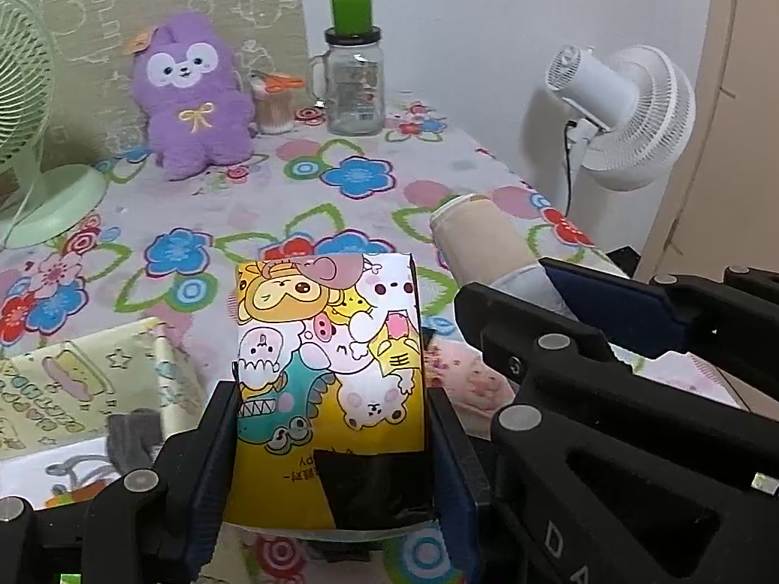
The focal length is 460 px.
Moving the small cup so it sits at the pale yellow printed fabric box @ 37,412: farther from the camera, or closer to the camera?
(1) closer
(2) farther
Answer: 1
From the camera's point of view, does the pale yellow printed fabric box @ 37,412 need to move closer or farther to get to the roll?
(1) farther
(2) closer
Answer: 2
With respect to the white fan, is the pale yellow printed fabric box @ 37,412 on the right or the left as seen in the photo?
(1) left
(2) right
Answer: 1
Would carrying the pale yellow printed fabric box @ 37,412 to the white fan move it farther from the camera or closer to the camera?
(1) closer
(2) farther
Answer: 2
